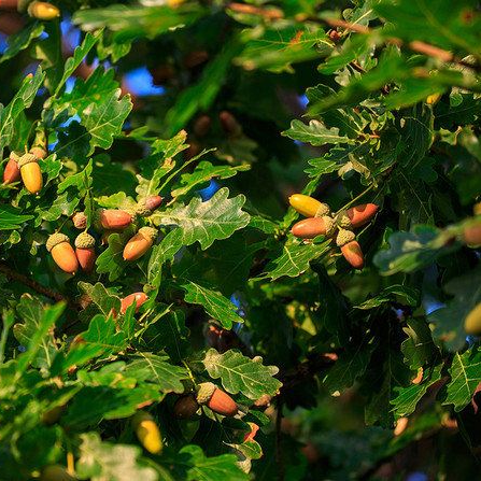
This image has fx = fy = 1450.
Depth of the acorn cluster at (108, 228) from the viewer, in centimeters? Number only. 103.9
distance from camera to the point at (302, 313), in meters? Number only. 1.213
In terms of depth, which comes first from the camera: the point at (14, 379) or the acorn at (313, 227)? point at (14, 379)
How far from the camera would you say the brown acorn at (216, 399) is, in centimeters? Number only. 98.8
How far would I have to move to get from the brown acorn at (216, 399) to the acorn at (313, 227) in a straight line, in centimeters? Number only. 15.1
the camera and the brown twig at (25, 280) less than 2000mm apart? Yes
